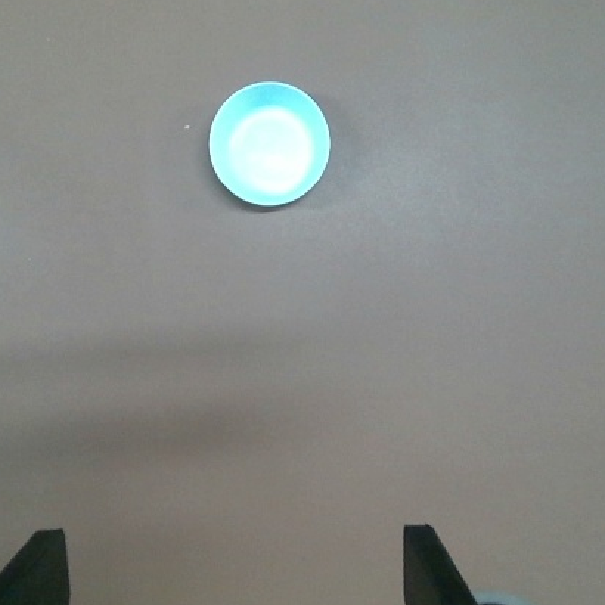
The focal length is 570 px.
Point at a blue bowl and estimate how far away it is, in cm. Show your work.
Position in the image: (269, 142)
Endpoints: (270, 81), (270, 207)
Span in the image = 207 - 81 = 126 px
Actual span ≈ 12.7 cm
Depth = focal length · actual span / span in the image = 570 · 12.7 / 126 = 57.5 cm
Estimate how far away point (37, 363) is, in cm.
64.1
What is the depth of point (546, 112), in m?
0.596
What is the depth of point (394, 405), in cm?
64.0
